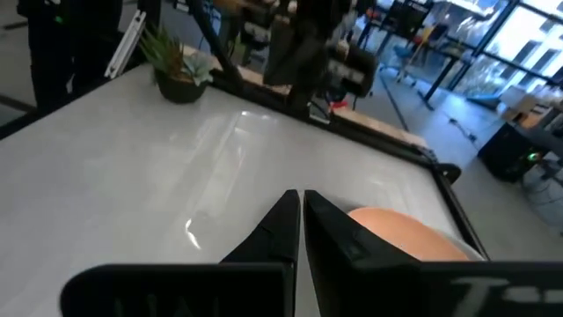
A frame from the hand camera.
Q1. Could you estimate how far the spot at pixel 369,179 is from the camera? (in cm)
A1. Roughly 57.5 centimetres

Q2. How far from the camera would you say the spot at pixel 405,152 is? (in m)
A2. Roughly 0.703 metres

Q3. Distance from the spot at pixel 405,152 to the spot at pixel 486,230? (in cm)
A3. Roughly 204.0 centimetres

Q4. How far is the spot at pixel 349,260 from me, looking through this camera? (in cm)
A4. Roughly 5.9 centimetres

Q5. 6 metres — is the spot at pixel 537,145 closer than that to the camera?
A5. Yes

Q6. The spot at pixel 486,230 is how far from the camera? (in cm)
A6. Roughly 218.0 centimetres

